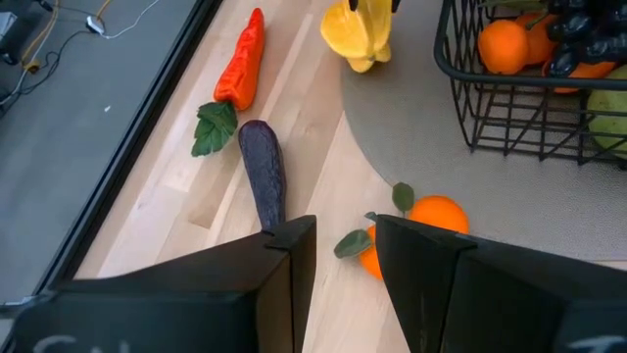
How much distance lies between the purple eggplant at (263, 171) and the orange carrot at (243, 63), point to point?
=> about 14.8 cm
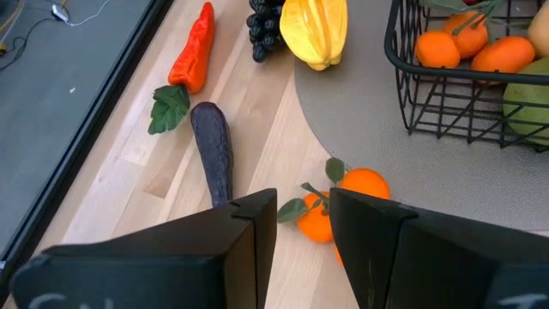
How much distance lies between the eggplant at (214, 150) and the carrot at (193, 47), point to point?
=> about 15.8 cm
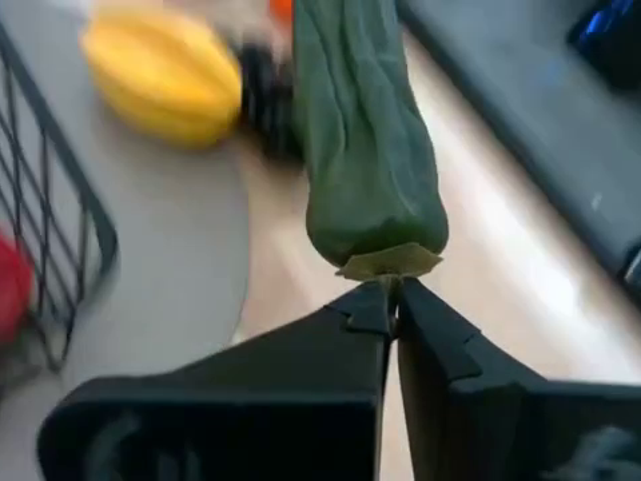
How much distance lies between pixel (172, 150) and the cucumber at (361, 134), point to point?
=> about 19.9 cm
